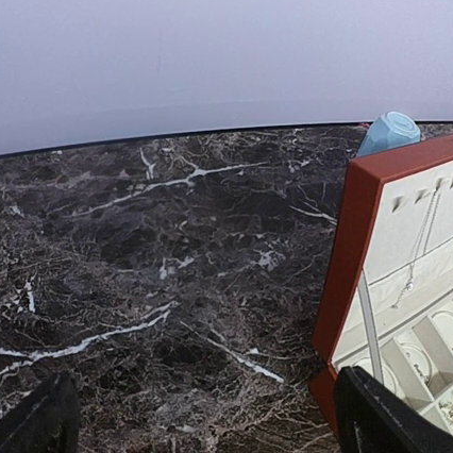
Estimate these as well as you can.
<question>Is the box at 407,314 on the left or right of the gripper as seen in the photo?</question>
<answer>right</answer>
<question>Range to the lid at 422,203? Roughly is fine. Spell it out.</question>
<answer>two hundred forty millimetres</answer>
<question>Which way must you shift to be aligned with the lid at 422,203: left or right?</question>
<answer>right</answer>
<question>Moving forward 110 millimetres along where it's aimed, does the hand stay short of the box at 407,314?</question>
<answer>yes</answer>
